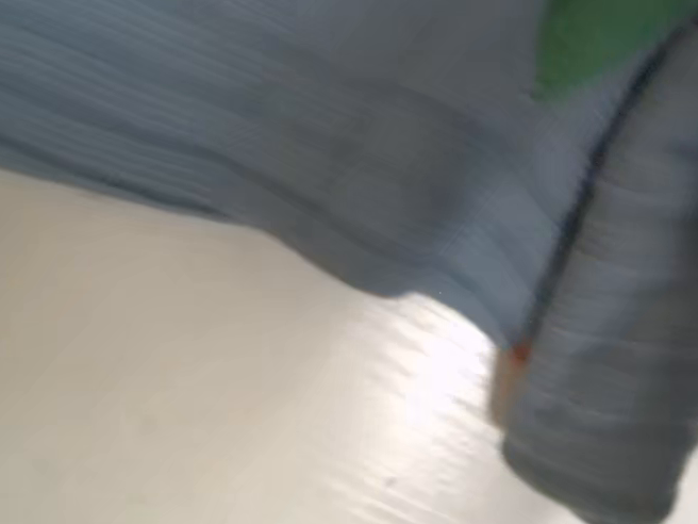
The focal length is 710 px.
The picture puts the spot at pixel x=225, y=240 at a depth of 15.4 cm.
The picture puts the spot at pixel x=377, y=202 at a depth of 15.0 cm.
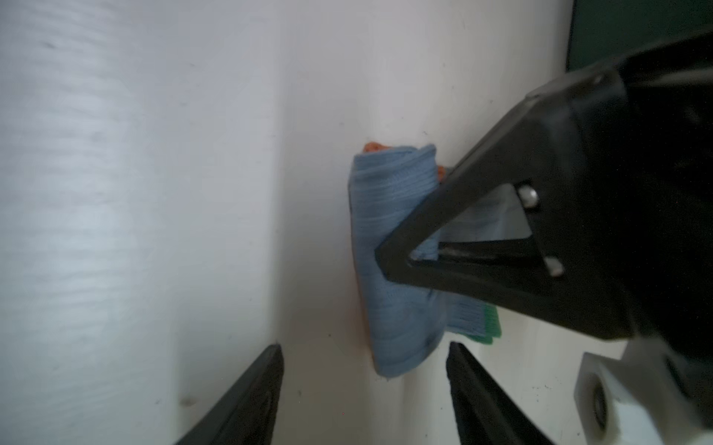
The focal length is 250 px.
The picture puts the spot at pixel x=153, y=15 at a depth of 8.0 cm.
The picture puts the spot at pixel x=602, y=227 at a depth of 5.8 cm.
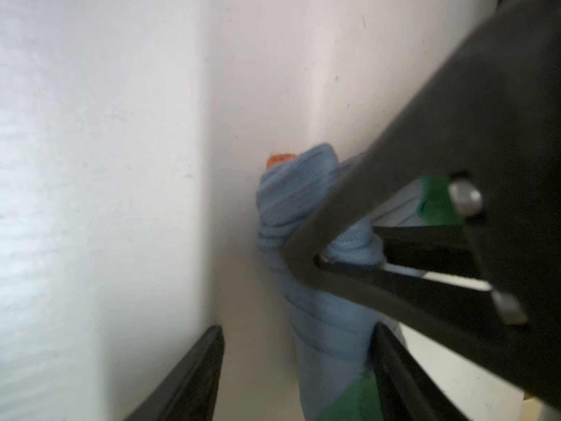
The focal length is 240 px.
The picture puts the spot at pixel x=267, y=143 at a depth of 9.7 cm.
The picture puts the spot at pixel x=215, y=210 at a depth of 9.2 cm.
